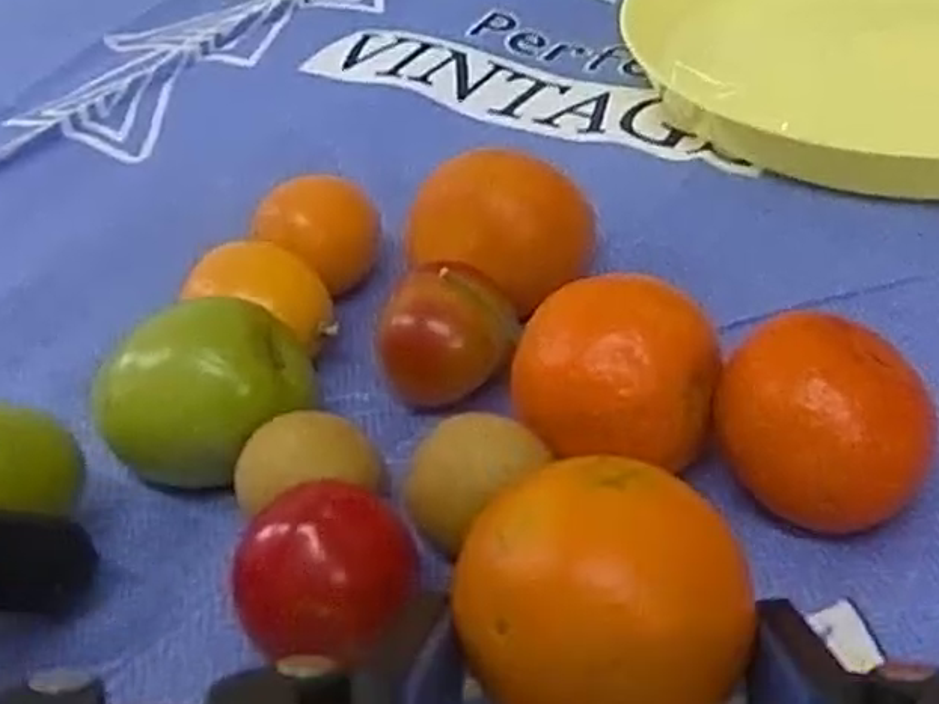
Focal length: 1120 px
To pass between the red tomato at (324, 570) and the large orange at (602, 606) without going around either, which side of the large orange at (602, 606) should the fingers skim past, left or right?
Left
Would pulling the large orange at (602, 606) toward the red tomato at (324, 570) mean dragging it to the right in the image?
No
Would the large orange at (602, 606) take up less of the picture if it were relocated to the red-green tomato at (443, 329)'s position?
Yes
